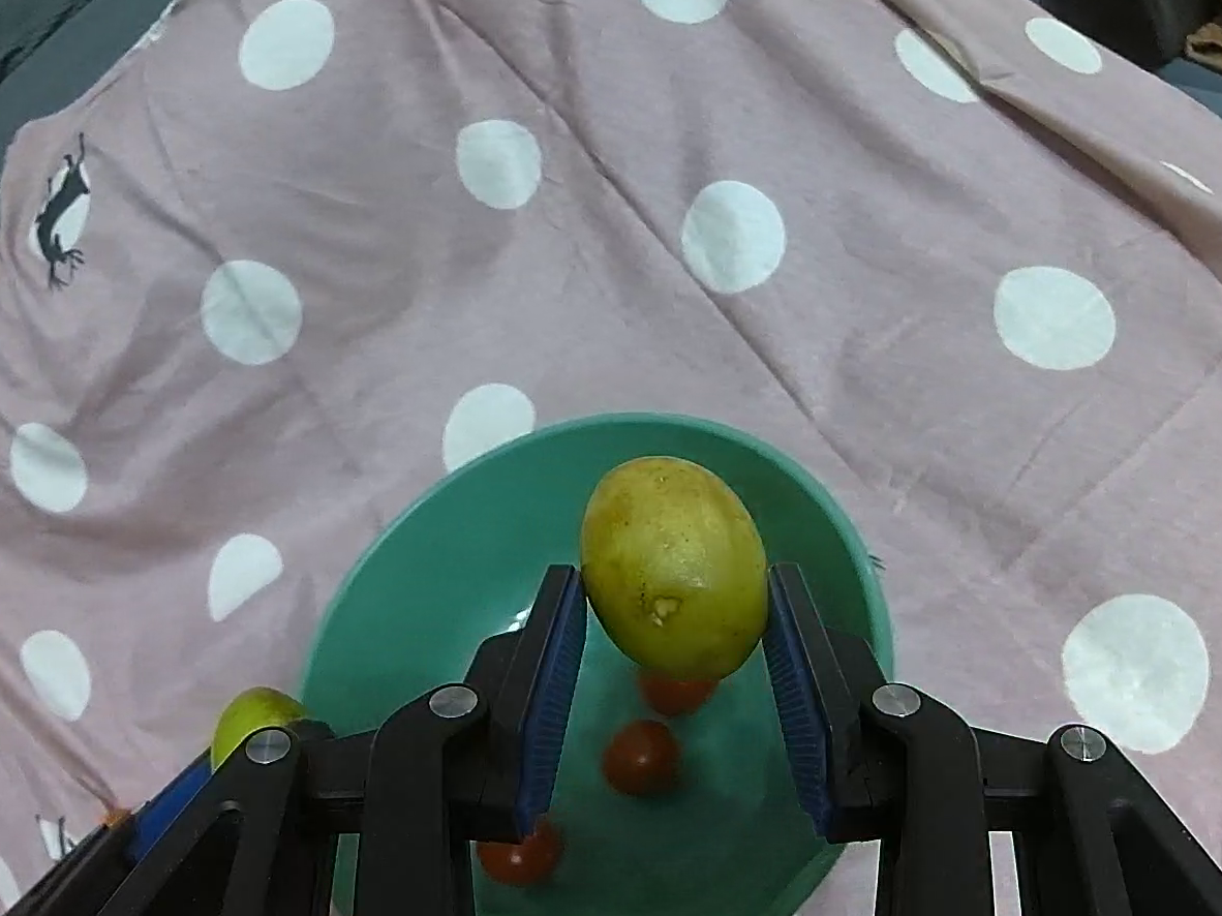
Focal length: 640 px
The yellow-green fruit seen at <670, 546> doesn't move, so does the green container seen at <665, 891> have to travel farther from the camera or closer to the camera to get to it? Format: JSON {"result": "closer"}
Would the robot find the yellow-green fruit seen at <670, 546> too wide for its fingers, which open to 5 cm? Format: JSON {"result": false}
